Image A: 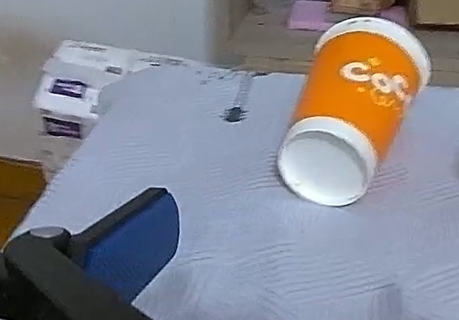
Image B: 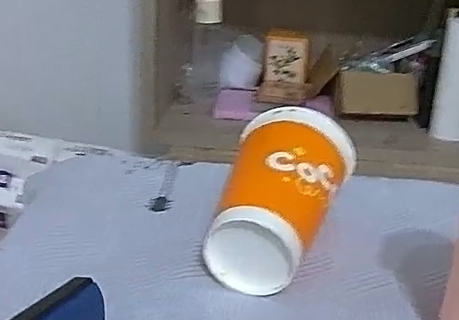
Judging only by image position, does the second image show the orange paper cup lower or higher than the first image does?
lower

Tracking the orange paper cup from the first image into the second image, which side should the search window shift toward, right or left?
left

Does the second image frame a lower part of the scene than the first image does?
no

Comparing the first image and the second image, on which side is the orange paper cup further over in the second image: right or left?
left

